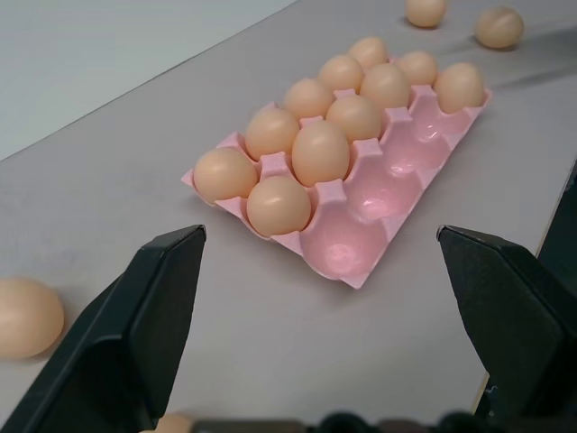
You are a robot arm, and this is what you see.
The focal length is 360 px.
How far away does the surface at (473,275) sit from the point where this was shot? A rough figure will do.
9 centimeters.
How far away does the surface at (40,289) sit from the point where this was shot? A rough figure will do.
19 centimeters.
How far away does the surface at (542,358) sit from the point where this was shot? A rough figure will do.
6 centimeters.
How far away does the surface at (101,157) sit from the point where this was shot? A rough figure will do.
28 centimeters.
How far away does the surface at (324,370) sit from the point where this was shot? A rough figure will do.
18 centimeters.
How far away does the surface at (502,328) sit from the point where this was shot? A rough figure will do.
7 centimeters.
